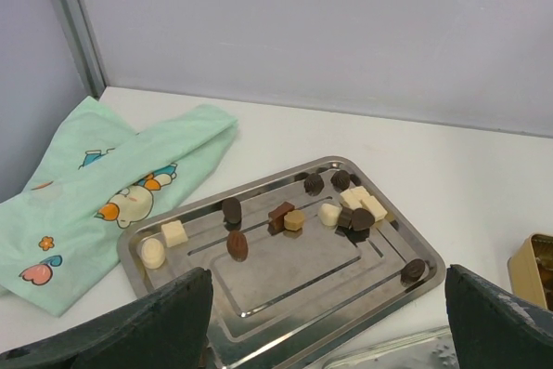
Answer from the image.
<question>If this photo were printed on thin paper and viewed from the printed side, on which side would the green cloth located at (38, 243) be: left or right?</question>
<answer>left</answer>
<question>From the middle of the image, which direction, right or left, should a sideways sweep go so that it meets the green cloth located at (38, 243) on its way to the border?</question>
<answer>left</answer>
